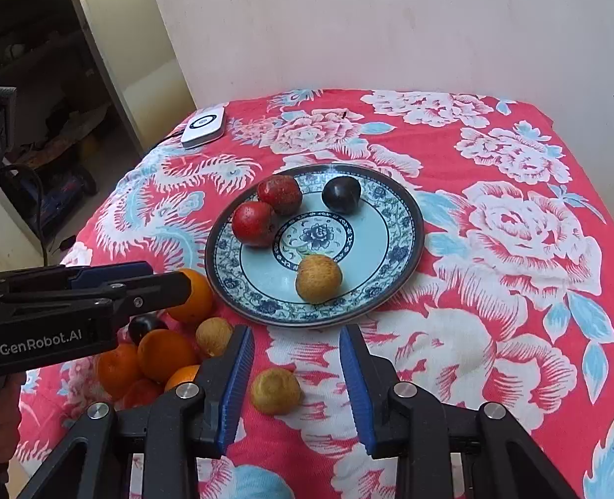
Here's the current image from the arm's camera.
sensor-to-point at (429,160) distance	26 cm
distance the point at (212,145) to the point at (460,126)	30 cm
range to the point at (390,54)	34 cm
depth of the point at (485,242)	18 cm
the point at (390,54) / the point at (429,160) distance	20 cm
